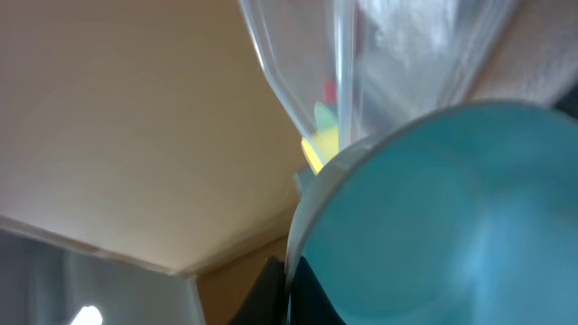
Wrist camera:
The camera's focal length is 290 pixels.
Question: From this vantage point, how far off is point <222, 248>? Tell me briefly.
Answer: Close to 143cm.

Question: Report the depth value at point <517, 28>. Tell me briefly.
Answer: It's 16cm away.

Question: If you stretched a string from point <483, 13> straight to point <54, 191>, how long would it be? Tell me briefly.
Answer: Roughly 87cm.

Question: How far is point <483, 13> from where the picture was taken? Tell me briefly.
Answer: Looks like 16cm.

